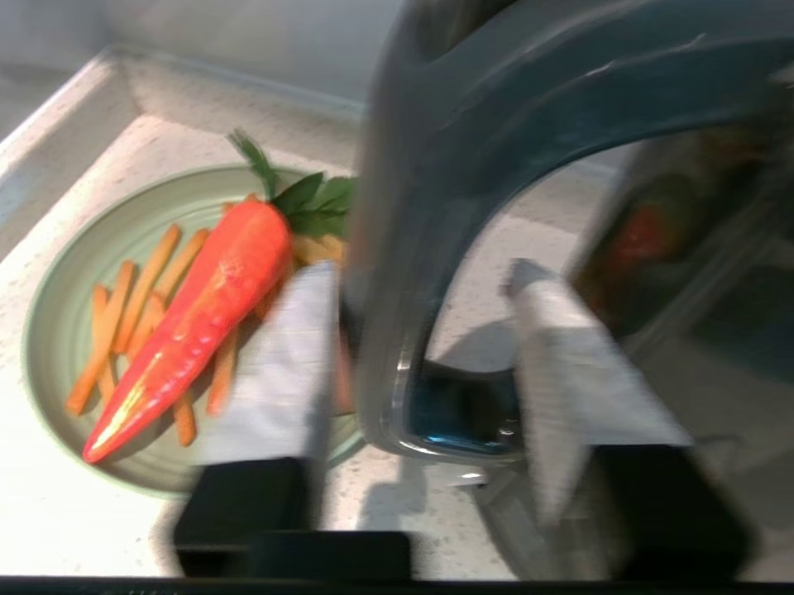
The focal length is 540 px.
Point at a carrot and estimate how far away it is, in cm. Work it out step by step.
Position in the image: (239, 263)
Edges: (90, 461), (278, 211)
Size in the image = sqrt((278 - 90)^2 + (461 - 211)^2) = 313 px
Physical size ≈ 14.6 cm
Depth = focal length * physical size / size in the image = 540 * 14.6 / 313 = 25.2 cm
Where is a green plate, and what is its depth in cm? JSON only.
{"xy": [184, 199], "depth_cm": 33.1}
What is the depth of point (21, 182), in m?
0.320
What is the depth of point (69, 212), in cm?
34.6
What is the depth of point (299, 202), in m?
0.297
